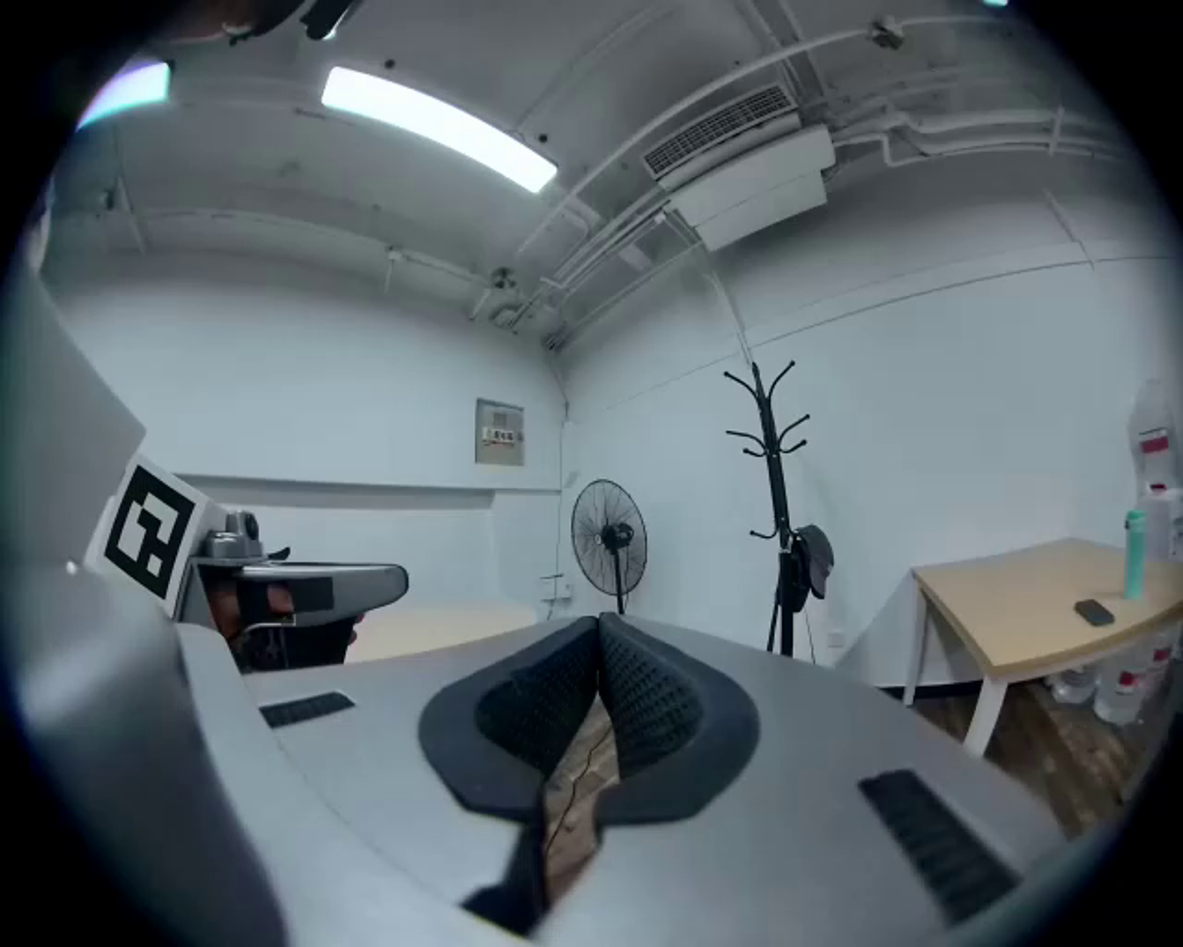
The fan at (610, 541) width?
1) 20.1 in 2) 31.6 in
1
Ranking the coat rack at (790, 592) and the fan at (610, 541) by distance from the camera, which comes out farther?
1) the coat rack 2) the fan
2
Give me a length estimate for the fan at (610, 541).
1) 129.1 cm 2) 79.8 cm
2
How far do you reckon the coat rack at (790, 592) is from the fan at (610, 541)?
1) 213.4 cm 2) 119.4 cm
2
